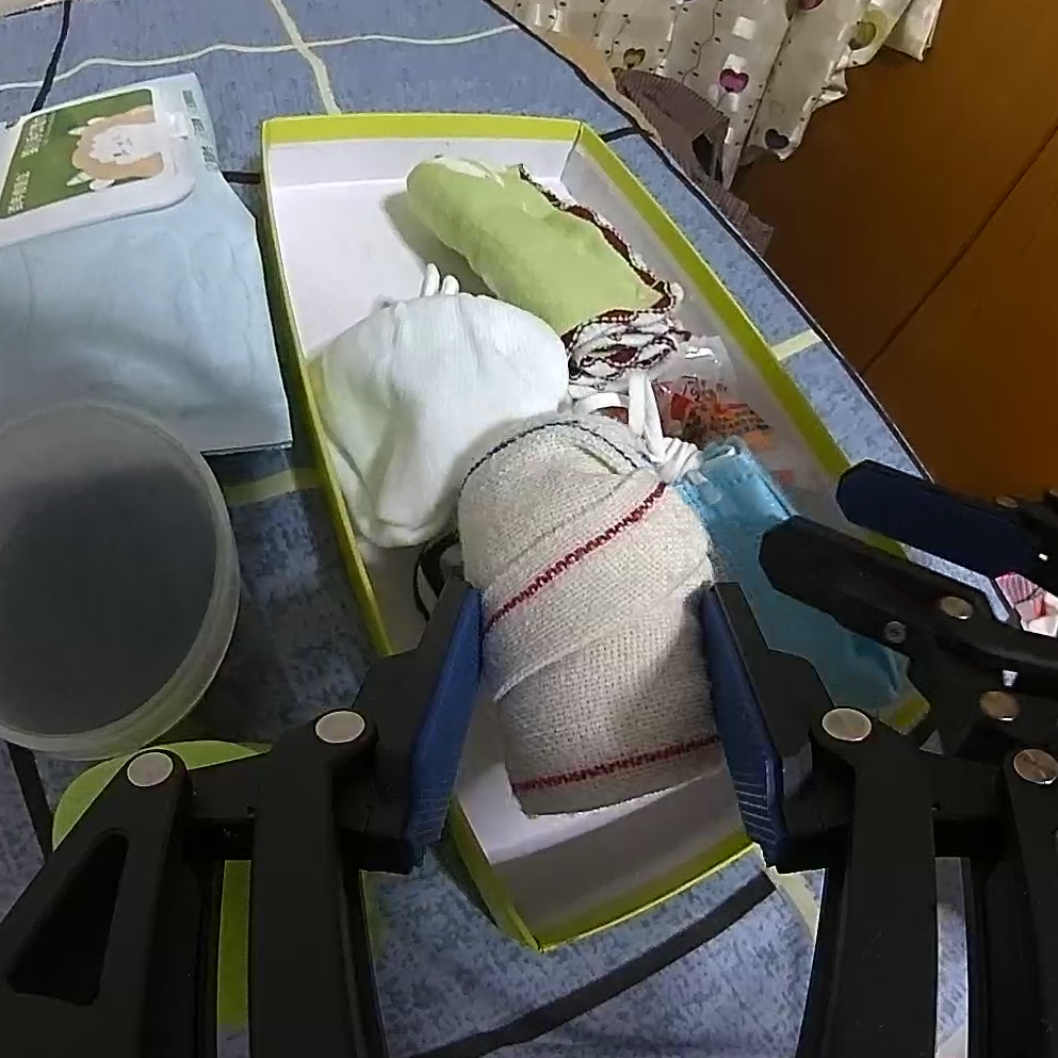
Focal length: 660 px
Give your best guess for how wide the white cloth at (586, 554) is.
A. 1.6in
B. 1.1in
A. 1.6in
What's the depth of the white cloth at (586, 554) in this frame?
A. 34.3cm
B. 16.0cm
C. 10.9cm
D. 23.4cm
C. 10.9cm
